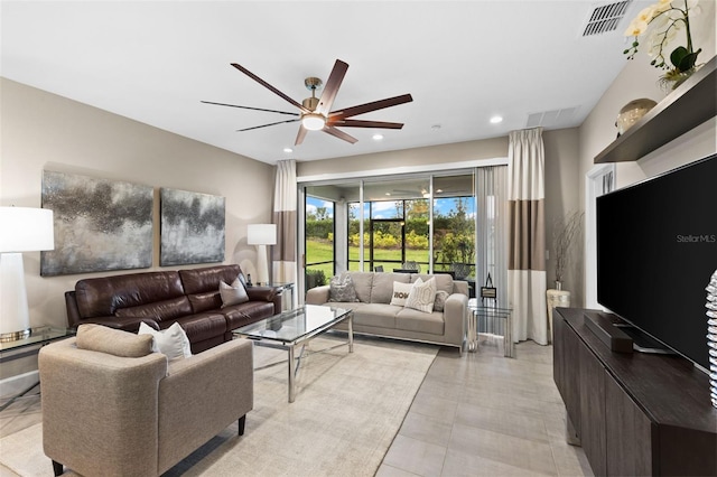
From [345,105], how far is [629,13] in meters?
2.38

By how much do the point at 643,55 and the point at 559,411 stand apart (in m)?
2.76

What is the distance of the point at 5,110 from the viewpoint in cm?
286

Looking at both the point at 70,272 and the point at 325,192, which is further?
the point at 325,192

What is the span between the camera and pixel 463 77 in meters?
2.90

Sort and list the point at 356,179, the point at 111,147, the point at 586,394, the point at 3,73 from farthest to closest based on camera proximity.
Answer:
the point at 356,179 → the point at 111,147 → the point at 3,73 → the point at 586,394

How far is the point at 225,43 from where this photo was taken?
239cm

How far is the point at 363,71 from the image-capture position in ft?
9.05

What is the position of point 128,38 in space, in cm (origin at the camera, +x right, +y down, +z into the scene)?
(-169, -147, 233)

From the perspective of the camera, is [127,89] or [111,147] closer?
[127,89]

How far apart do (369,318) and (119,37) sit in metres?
3.66

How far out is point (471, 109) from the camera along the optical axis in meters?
3.62

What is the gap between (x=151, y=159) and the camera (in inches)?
161

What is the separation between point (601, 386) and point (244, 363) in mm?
2027

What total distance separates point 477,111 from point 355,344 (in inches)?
127

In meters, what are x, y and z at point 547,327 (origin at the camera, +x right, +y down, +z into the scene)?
(2.49, 1.17, 4.17)

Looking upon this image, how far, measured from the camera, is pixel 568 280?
4223 millimetres

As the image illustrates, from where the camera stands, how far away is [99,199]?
11.4ft

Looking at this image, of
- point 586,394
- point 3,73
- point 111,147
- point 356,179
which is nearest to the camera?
point 586,394

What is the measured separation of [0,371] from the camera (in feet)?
9.27

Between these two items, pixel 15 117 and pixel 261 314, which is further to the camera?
pixel 261 314

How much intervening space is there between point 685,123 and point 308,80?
2558 mm

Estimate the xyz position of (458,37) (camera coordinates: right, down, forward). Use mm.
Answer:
(735, -1475, 2320)
